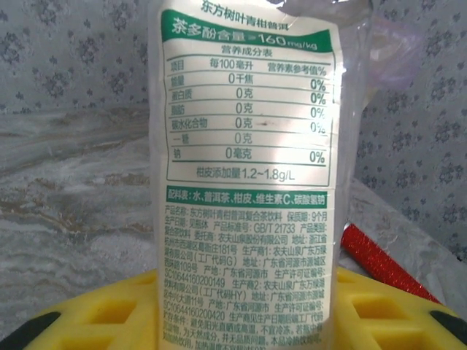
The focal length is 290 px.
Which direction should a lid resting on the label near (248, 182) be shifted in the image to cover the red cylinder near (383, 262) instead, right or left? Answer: right
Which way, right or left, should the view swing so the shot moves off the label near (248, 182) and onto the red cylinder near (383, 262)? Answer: right
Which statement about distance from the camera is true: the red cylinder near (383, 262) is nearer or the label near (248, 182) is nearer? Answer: the label is nearer
